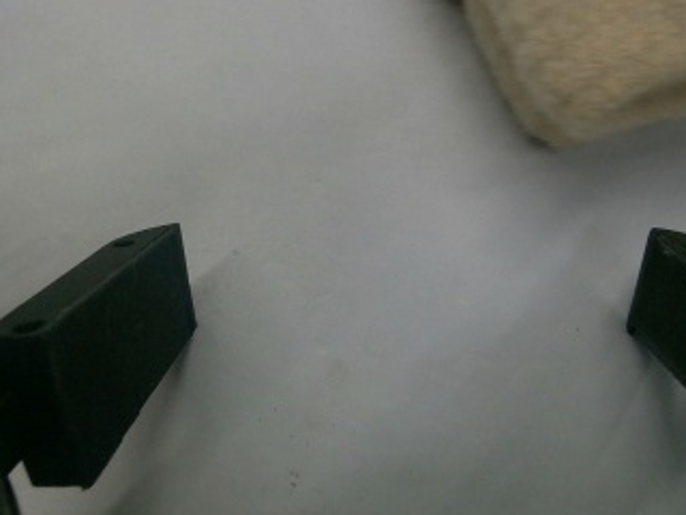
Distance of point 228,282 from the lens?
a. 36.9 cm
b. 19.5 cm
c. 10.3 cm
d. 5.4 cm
c
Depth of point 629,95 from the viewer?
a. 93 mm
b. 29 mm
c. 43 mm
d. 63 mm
a
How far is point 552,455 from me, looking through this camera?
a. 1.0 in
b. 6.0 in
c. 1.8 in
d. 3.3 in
d
